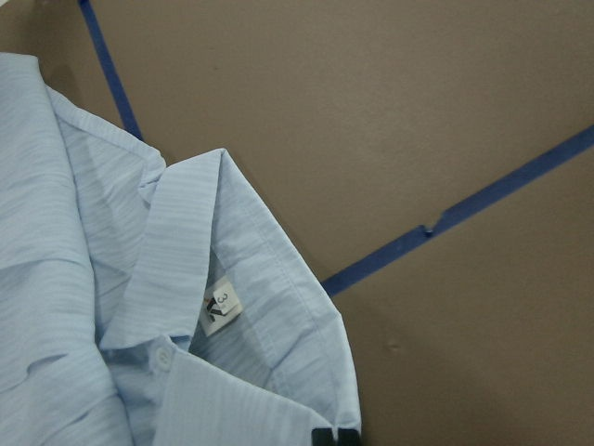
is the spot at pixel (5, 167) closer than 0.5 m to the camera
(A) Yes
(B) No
(A) Yes
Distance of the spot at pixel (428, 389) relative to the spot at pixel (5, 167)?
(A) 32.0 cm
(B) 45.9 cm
(A) 32.0 cm
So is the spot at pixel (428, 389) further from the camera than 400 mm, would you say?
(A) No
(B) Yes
(A) No
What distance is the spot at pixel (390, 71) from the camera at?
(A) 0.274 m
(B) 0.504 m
(A) 0.274 m
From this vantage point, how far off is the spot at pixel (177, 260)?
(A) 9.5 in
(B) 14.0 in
(A) 9.5 in
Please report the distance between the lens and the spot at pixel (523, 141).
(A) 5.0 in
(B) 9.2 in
(B) 9.2 in
